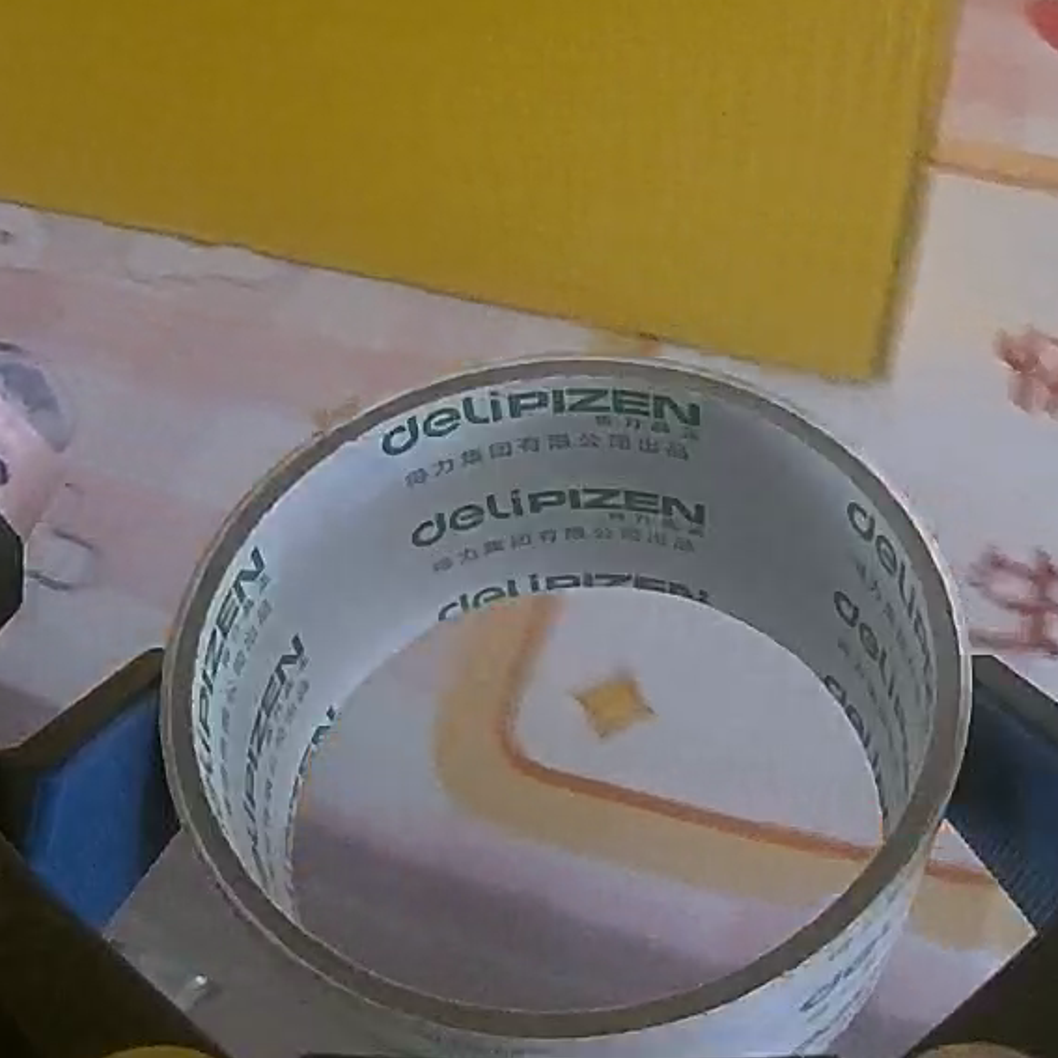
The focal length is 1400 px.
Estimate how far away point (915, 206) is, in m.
0.264
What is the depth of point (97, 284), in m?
0.332
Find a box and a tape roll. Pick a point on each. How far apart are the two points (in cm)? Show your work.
Box: at (614, 58), depth ≈ 26.1 cm
Tape roll: at (491, 487), depth ≈ 15.8 cm
Offset in the image plane ≈ 7.3 cm
Depth offset = 26.1 - 15.8 = 10.3 cm
Total distance = sqrt(offset in the image plane^2 + depth offset^2) = sqrt(7.3^2 + 10.3^2) = 12.6 cm
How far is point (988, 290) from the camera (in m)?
0.323
